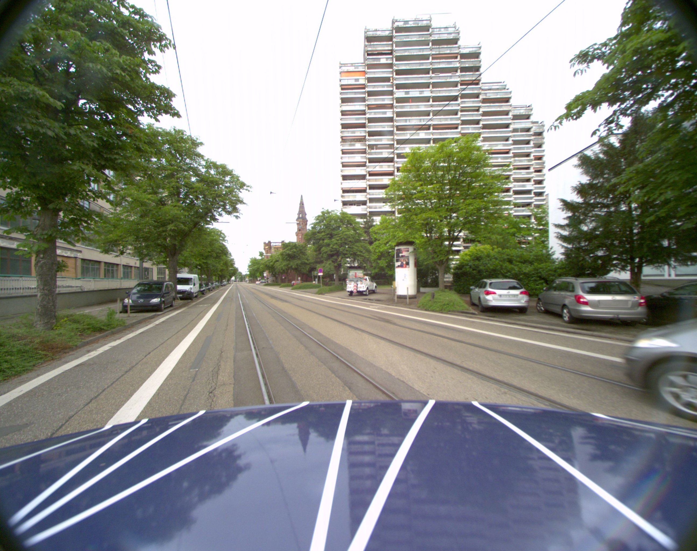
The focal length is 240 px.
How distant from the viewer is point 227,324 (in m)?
9.42

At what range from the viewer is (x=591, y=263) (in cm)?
1177

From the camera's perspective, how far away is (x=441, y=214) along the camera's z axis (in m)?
13.7

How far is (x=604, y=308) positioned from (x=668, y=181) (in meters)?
3.64

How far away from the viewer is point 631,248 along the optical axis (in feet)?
34.1

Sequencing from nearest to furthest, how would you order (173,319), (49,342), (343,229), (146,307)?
1. (49,342)
2. (173,319)
3. (146,307)
4. (343,229)

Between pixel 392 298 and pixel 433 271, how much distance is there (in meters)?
6.35

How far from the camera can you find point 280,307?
15109mm

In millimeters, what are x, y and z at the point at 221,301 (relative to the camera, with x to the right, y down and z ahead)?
(-10951, 1947, 20901)

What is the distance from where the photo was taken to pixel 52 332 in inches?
262

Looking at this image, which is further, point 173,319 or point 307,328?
point 173,319

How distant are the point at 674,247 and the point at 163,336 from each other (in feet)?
69.7

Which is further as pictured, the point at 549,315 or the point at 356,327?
the point at 549,315

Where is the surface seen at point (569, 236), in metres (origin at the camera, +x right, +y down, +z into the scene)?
(11.95, -2.25, 13.35)

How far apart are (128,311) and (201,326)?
22.5ft

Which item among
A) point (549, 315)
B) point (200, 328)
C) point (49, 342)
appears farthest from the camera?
point (549, 315)

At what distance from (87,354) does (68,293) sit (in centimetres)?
3460

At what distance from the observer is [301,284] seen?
1644 inches

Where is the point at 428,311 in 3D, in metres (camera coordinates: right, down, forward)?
(3.97, 1.67, 12.38)

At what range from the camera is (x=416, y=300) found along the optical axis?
16958 mm

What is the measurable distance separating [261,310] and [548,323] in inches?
507

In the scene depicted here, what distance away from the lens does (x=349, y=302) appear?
1806 cm

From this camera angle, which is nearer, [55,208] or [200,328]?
[55,208]
